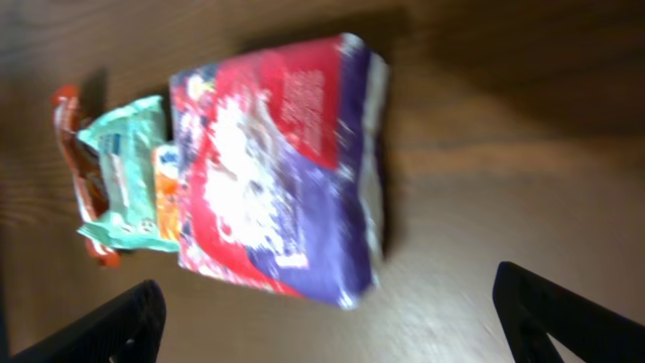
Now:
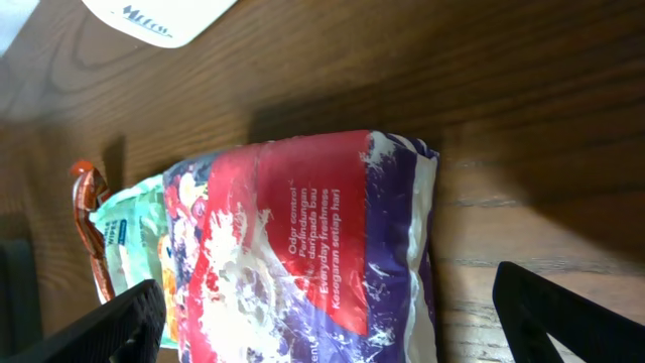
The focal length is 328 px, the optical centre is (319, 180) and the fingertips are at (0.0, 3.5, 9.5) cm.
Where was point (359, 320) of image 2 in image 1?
[331, 159]
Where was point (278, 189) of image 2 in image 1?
[275, 75]
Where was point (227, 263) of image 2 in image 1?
[237, 124]
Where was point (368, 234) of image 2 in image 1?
[340, 99]
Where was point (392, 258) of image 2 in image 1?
[354, 120]
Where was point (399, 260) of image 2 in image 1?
[359, 123]
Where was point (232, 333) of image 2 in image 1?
[231, 195]
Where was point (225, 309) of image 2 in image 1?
[226, 177]
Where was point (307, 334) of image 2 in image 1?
[294, 174]
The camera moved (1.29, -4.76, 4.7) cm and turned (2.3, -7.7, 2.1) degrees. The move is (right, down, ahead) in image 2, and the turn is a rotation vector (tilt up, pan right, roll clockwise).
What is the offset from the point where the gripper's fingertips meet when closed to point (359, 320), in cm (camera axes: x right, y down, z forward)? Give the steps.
Match in image 1: (331, 159)
Lens distortion: small
Without the rotation = (331, 159) rotated by (-2.3, 7.7, -2.1) degrees = (375, 171)
Disparity in y = 171 − 320 = -149 px
Pixels from centre = 171 − 180 = -9 px
Depth = (focal length × move down − pixels from centre × move ahead) / disparity = (328 × (-4.76) − (-9) × 4.7) / (-149) = (-1561.28 − (-42.3)) / (-149) = -1518.98 / (-149) = 10.2 cm
Right of the camera = (x − centre x) × depth / focal length = (359 − 319) × 10.2 / 328 = 1.2 cm
Down from the camera = (y − centre y) × depth / focal length = (320 − 180) × 10.2 / 328 = 4.4 cm
From the fingertips = (right, down, depth) − fingertips = (1.2, 4.4, 10.2) − (0.0, 3.5, 9.5) = (1.2, 0.9, 0.7) cm
Between the fingers? maybe
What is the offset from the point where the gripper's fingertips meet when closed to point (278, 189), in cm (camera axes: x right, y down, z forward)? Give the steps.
Match in image 1: (275, 75)
Lens distortion: small
Without the rotation = (275, 75) rotated by (-2.3, 7.7, -2.1) degrees = (316, 91)
Disparity in y = 91 − 189 = -98 px
Pixels from centre = 91 − 180 = -89 px
Depth = (focal length × move down − pixels from centre × move ahead) / disparity = (328 × (-4.76) − (-89) × 4.7) / (-98) = (-1561.28 − (-418.3)) / (-98) = -1142.98 / (-98) = 11.7 cm
Right of the camera = (x − centre x) × depth / focal length = (278 − 319) × 11.7 / 328 = -1.5 cm
Down from the camera = (y − centre y) × depth / focal length = (189 − 180) × 11.7 / 328 = 0.3 cm
From the fingertips = (right, down, depth) − fingertips = (-1.5, 0.3, 11.7) − (0.0, 3.5, 9.5) = (-1.5, -3.2, 2.2) cm
Between the fingers? no
